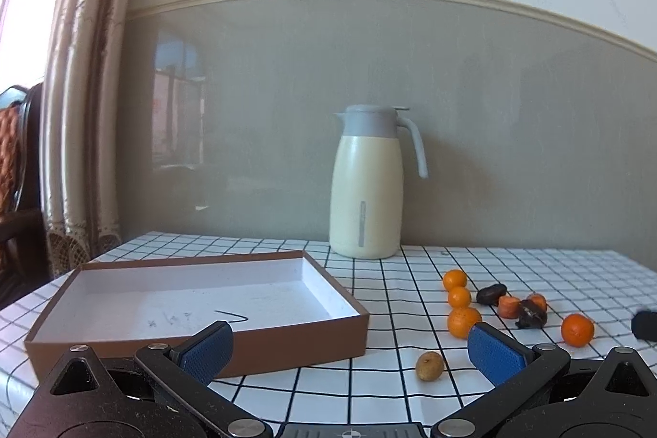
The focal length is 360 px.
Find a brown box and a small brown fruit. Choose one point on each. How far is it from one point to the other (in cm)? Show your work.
Brown box: at (299, 338), depth ≈ 31.1 cm
Small brown fruit: at (429, 366), depth ≈ 29.8 cm
Offset in the image plane ≈ 11.8 cm
Depth offset = 31.1 − 29.8 = 1.3 cm
Distance = √(offset in the image plane² + depth offset²) = √(11.8² + 1.3²) = 11.9 cm
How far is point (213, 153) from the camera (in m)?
0.739
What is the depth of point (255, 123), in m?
0.724
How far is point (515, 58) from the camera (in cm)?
67.4
